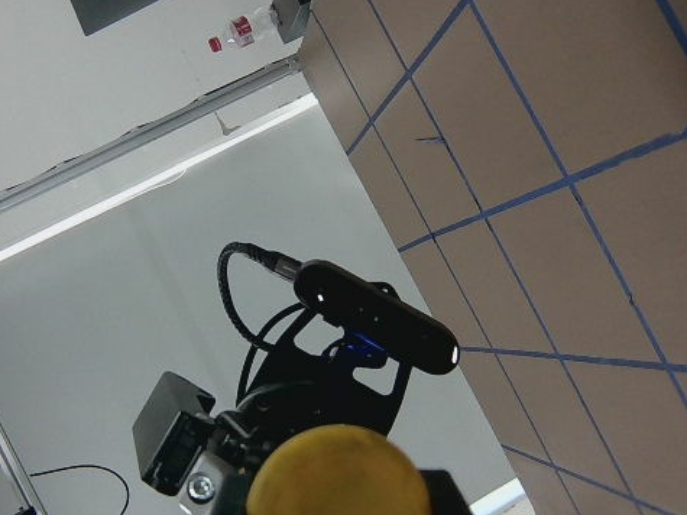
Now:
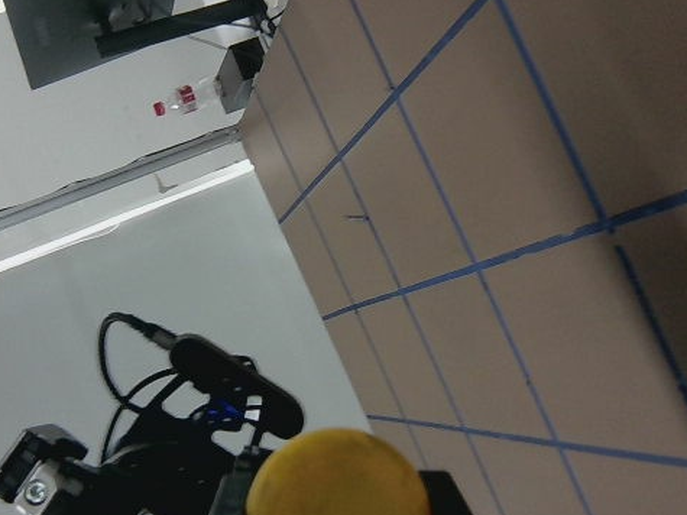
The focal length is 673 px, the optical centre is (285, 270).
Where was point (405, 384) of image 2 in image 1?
[490, 313]
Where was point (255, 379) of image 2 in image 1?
moved
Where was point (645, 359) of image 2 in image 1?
out of view
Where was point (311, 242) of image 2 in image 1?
[382, 170]
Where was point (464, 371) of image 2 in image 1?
[557, 295]
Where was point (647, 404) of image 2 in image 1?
out of view
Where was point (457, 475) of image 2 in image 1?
[551, 405]
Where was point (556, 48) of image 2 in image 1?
out of view
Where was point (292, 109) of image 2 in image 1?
[354, 26]
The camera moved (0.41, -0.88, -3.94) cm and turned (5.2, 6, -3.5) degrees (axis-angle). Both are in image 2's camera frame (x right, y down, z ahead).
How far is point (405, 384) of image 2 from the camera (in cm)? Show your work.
Same point in image 1: (490, 313)
Lens distortion: small
Without the rotation = (490, 313) rotated by (-5.2, -6, 3.5) degrees = (412, 383)
Shift in x = 412 - 405 = 7 px, too small to triangulate
Depth by eye: about 105.1 cm
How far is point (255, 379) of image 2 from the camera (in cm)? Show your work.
Same point in image 1: it moved, so can't triangulate
Depth by eye: about 39.6 cm
